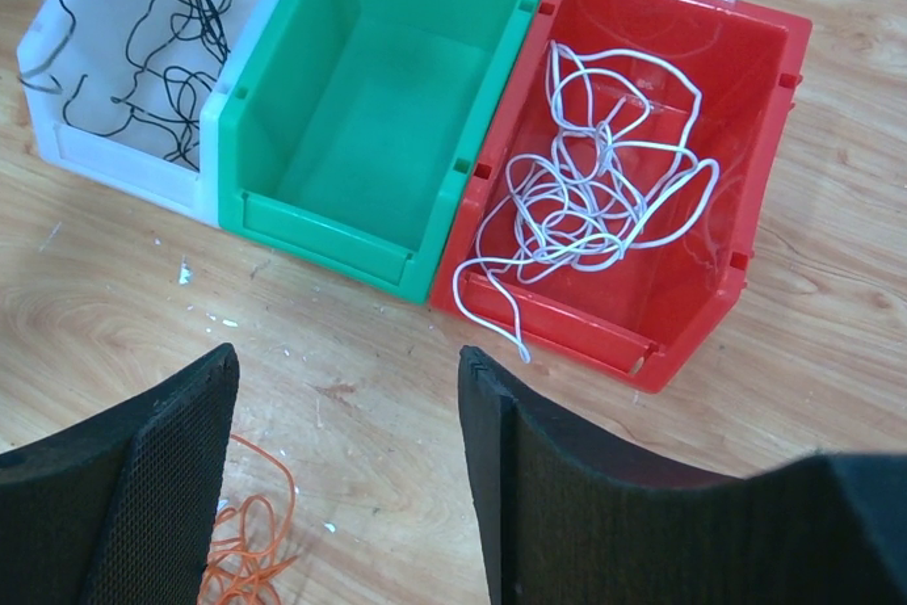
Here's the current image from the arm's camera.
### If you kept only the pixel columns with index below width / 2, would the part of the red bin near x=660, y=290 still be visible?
no

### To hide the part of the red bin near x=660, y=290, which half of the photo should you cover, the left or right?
right

